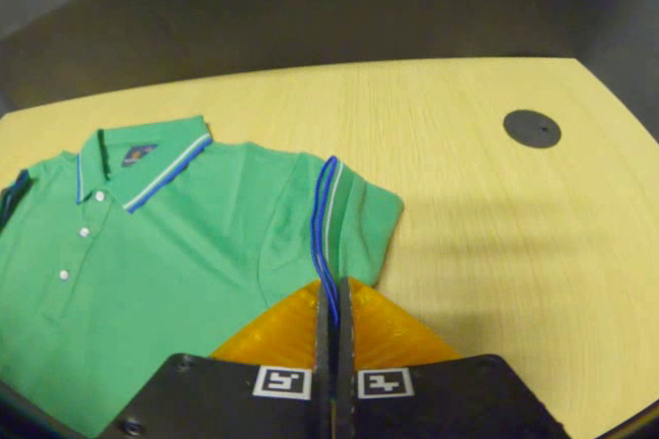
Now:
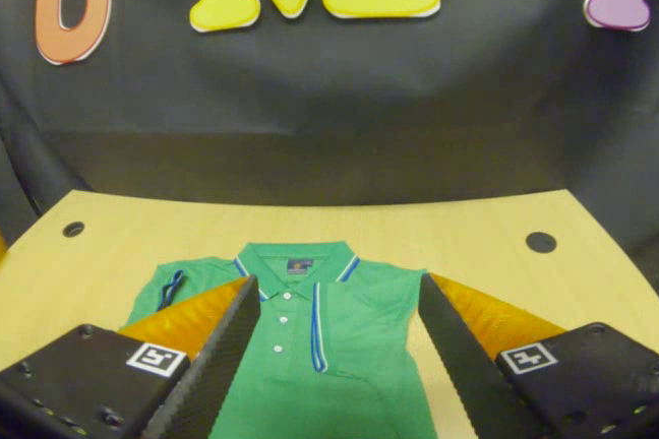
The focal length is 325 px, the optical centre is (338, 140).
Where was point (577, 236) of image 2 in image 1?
[595, 126]
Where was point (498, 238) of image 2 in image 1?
[458, 114]
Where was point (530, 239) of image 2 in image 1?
[512, 120]
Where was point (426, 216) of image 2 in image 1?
[339, 82]
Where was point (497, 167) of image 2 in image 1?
[447, 2]
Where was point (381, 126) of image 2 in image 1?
out of view
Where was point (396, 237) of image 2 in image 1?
[279, 110]
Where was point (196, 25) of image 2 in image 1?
out of view
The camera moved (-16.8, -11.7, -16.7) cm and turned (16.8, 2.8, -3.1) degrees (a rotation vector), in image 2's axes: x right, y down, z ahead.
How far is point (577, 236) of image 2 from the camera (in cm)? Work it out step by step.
Match in image 1: (595, 126)
Lens distortion: too large to triangulate
Estimated depth: about 42.5 cm
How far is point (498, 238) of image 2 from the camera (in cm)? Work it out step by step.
Match in image 1: (458, 114)
Lens distortion: too large to triangulate
Estimated depth: about 45.7 cm
